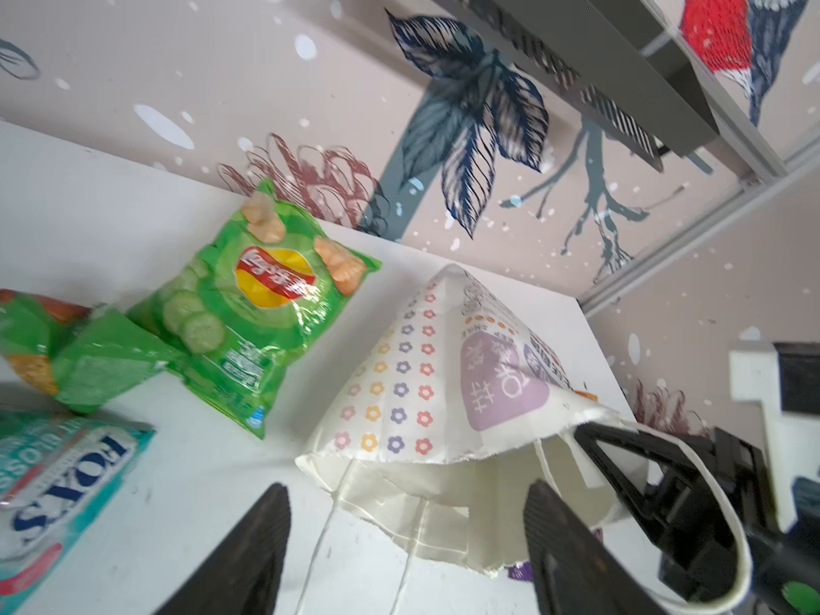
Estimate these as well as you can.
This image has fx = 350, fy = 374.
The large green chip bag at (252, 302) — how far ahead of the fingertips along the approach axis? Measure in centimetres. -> 25 cm
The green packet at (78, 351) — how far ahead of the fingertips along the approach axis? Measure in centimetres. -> 14 cm
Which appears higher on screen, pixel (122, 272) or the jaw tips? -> pixel (122, 272)
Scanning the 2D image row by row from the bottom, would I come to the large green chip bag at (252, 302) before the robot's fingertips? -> no
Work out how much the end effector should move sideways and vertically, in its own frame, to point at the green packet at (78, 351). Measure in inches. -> 9 in left, 2 in down
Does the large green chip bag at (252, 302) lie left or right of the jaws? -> left
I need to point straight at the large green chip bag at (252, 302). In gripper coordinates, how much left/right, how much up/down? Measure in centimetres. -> 15 cm left, 7 cm down
